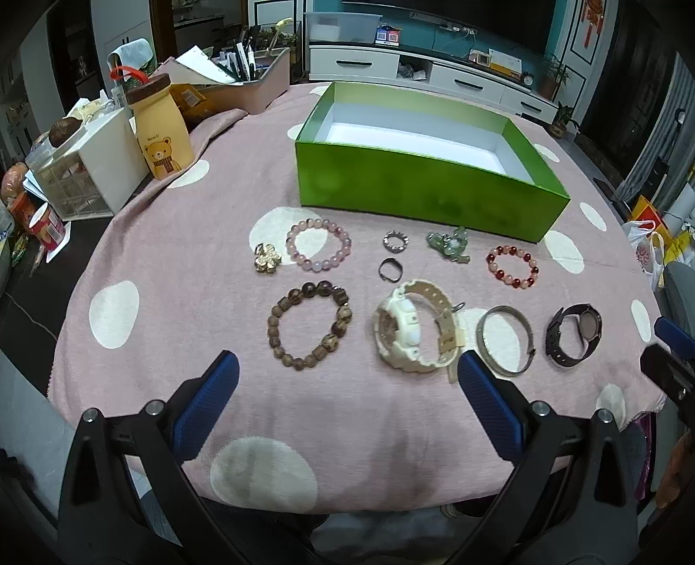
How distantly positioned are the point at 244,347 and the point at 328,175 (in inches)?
6.24

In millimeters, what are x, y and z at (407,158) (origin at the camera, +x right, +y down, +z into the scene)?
(50, -96, 201)

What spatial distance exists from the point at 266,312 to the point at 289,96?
468mm

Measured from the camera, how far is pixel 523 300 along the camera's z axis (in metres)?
0.213

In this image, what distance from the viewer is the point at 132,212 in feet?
0.764

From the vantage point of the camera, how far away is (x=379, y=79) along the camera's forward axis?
148.9 centimetres

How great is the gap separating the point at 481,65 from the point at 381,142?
2043 millimetres

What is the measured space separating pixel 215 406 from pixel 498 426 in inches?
3.99

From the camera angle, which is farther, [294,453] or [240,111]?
[240,111]

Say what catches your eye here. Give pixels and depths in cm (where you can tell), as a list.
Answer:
- green box (417, 191): 22.8 cm
- brown bead bracelet (310, 324)
- black watch (574, 334)
- cream watch (415, 325): 15.4 cm

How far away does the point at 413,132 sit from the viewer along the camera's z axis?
0.366m

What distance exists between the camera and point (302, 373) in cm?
17.2

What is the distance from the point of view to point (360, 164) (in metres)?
0.212

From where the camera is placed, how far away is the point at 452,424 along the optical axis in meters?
0.155

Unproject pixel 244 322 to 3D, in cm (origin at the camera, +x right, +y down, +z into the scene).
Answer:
(-7.7, 3.5, 19.0)

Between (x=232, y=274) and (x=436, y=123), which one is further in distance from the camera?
(x=436, y=123)

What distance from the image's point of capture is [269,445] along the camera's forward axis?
142mm

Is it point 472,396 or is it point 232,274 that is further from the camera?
point 232,274
